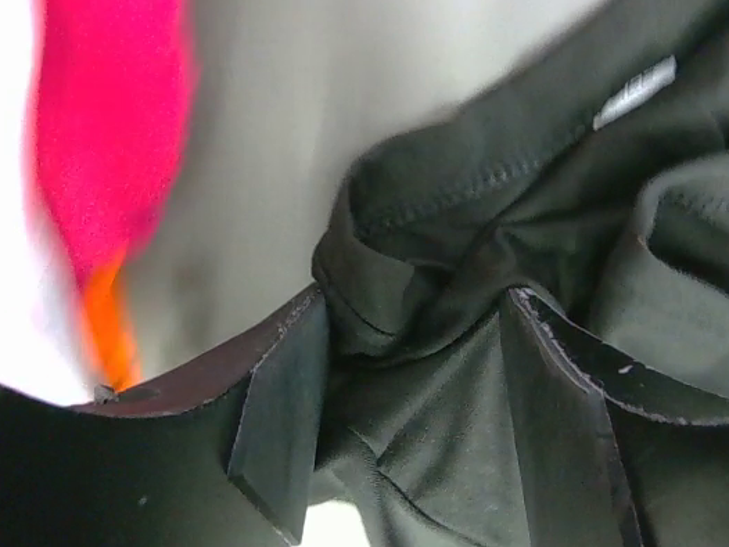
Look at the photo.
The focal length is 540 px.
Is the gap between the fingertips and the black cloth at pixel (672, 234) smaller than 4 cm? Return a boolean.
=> false
